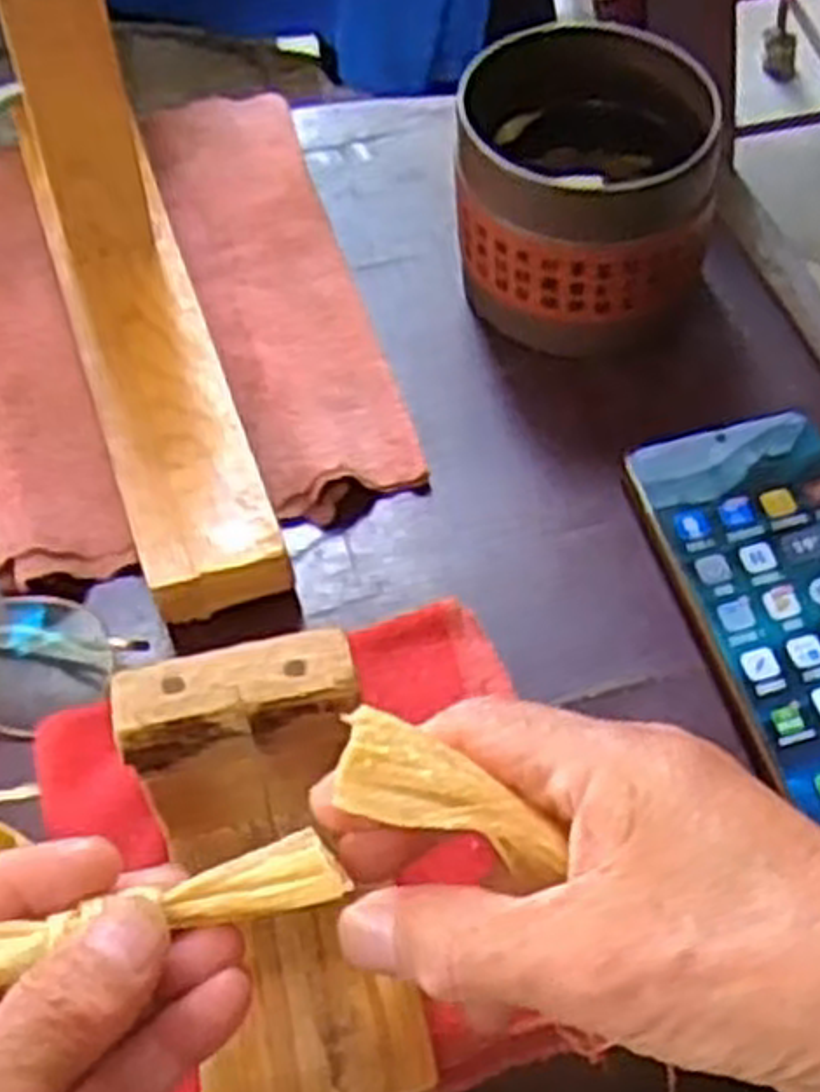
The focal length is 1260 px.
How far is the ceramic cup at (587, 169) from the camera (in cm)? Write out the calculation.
Edge pixels: (587, 21), (587, 354)
Actual size ≈ 12.3 cm
Apparent size = 354 − 21 = 333 px
Distance = focal length × actual size ÷ apparent size = 1260 × 12.3 ÷ 333 = 46.5 cm
